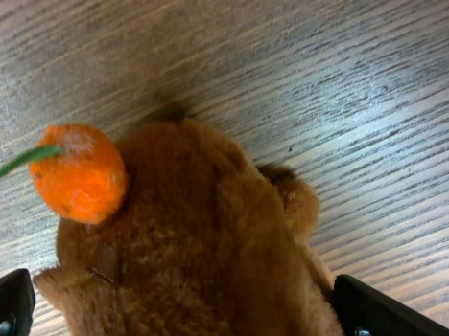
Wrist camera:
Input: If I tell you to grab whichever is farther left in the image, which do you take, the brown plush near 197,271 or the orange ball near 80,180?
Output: the orange ball
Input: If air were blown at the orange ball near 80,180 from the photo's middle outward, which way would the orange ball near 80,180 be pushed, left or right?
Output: left
